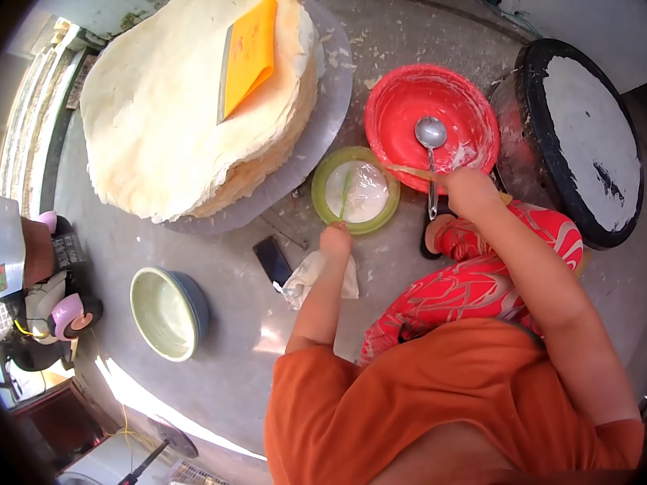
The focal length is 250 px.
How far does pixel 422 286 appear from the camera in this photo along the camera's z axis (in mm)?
418

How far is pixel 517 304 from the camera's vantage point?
284mm

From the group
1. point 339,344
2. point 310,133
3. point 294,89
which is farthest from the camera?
point 339,344

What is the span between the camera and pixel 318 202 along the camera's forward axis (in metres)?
0.650

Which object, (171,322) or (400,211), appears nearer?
(400,211)

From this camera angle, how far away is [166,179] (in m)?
0.312

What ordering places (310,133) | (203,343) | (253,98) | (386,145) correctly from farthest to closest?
(203,343), (386,145), (310,133), (253,98)

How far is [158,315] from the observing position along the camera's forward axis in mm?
787

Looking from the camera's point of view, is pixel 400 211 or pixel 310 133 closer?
pixel 310 133

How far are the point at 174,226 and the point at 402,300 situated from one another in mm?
480

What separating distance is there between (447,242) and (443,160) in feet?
0.887

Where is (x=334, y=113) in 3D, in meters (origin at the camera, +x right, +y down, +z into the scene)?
(0.015, -0.224, 0.393)

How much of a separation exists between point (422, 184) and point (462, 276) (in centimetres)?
26.9

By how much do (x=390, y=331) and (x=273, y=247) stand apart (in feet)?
1.495

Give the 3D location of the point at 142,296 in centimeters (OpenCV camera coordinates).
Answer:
(-70.2, 21.5, 76.0)

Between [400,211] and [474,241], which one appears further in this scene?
[400,211]

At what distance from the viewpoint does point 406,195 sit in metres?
0.674

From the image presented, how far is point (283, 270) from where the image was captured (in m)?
0.729

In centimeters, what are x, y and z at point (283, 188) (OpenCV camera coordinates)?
(-7.0, -9.2, 42.0)

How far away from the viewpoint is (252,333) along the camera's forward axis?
78.9 cm

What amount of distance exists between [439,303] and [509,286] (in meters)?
0.119

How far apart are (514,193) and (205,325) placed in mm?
1105

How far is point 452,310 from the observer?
0.342m
